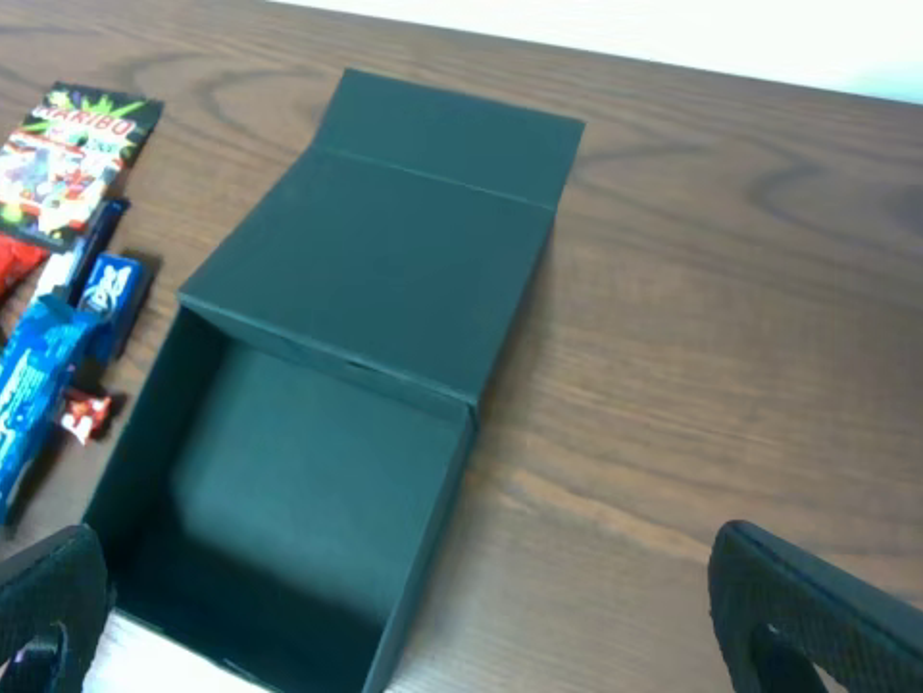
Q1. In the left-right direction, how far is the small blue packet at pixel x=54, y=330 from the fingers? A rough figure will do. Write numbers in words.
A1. Twenty-four centimetres to the left

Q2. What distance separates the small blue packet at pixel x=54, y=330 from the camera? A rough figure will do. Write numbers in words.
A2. Forty-three centimetres

